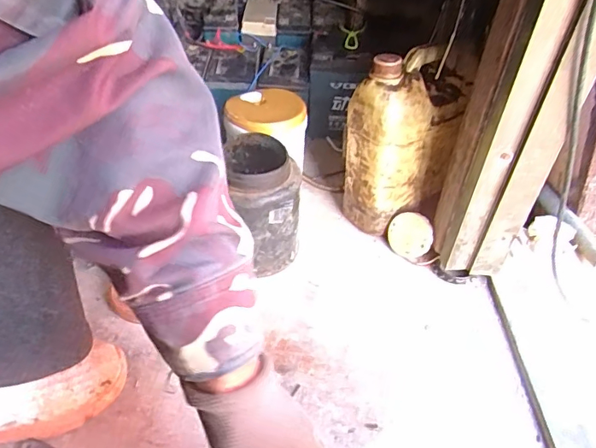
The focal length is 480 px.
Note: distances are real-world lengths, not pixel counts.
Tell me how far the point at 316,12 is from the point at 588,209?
0.680 metres

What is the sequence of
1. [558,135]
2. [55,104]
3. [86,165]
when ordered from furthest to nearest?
1. [558,135]
2. [86,165]
3. [55,104]

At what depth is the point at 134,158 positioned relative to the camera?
289 millimetres

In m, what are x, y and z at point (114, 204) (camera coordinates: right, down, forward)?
(-0.109, -0.011, 0.288)

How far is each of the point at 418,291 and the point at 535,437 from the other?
23.0cm

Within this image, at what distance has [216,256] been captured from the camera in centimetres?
30.4

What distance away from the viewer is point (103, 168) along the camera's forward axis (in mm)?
291

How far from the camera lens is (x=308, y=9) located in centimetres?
108.4

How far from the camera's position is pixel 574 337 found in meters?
0.641

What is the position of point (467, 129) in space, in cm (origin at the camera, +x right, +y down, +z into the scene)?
(20.7, -11.5, 59.1)

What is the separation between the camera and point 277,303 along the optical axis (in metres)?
0.674

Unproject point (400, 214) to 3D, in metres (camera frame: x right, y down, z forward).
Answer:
(0.157, -0.015, 0.746)

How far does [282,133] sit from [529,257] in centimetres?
44.4

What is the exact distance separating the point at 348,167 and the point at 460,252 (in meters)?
0.213

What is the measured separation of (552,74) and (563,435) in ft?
1.265

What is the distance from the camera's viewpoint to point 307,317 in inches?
26.03

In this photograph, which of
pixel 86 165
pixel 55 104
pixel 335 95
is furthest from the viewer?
pixel 335 95

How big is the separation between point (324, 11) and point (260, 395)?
3.163ft

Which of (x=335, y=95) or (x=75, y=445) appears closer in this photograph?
(x=75, y=445)

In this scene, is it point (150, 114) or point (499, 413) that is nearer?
point (150, 114)

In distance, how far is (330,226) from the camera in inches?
31.72

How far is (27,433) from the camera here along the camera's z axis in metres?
0.514

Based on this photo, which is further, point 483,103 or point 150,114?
point 483,103
